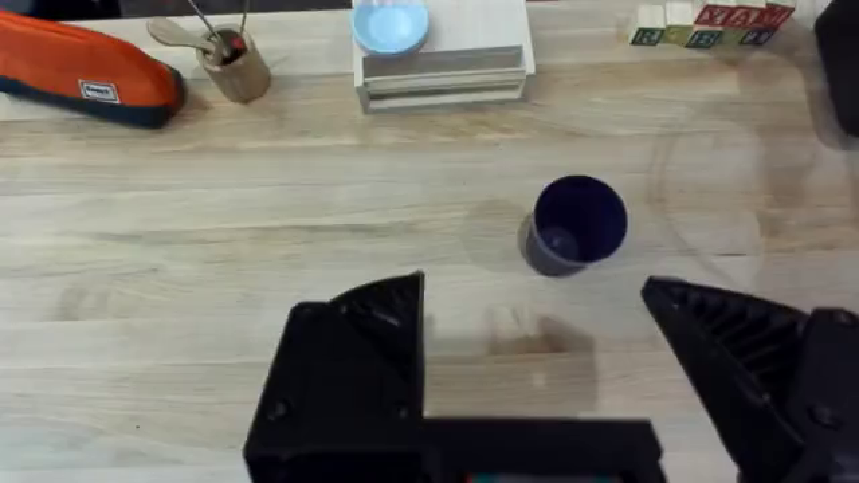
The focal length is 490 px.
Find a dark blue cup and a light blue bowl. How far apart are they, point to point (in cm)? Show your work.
Dark blue cup: pixel (577, 222), depth: about 47.4 cm
Light blue bowl: pixel (389, 26), depth: about 49.8 cm
Difference in the image plane: about 27.2 cm
Depth difference = 49.8 - 47.4 = 2.4 cm
Total distance = sqrt(difference in the image plane^2 + depth difference^2) = sqrt(27.2^2 + 2.4^2) = 27.3 cm
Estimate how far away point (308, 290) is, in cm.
49.4
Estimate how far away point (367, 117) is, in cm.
54.5
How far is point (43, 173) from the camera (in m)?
0.54
